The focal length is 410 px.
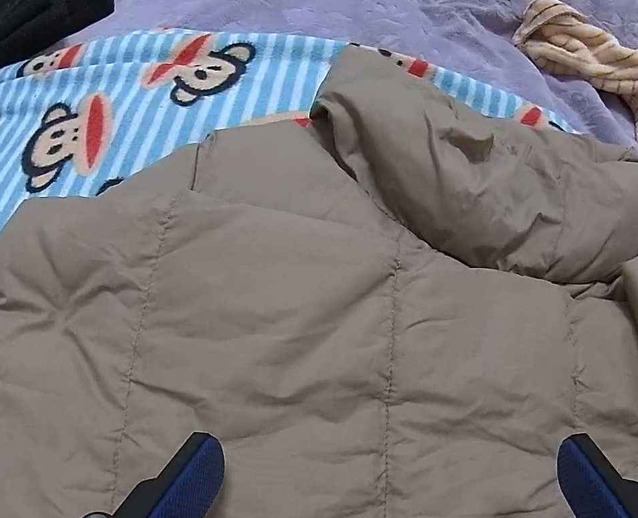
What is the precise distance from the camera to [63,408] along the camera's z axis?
4.96 inches

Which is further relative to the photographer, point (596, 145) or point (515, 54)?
point (515, 54)

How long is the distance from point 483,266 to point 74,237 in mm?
199

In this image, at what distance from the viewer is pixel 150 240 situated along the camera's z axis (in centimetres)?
16.1

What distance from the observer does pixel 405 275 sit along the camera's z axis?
0.586ft

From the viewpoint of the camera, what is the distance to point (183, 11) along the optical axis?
0.348 meters

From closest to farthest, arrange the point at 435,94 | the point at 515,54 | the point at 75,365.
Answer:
the point at 75,365 → the point at 435,94 → the point at 515,54

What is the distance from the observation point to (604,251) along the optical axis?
21.0 centimetres

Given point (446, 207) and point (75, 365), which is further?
point (446, 207)

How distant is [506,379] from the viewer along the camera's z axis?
15.7cm

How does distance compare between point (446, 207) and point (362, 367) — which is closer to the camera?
point (362, 367)

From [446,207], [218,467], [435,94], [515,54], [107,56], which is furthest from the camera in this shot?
[515,54]

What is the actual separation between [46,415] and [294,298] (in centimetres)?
10.8

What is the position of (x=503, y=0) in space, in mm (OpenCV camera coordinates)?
(223, -358, 437)

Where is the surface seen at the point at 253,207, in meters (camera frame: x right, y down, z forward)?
(-0.029, -0.023, 0.180)

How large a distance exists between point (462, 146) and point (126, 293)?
0.175 meters

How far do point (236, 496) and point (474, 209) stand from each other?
167 mm

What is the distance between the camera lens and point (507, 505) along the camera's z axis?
12.8 centimetres

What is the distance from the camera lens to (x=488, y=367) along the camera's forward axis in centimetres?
15.9

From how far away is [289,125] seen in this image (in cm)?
21.9

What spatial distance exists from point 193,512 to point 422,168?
17.5cm

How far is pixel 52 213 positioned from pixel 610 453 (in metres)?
0.293

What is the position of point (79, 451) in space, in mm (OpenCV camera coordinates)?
(-89, 63, 119)
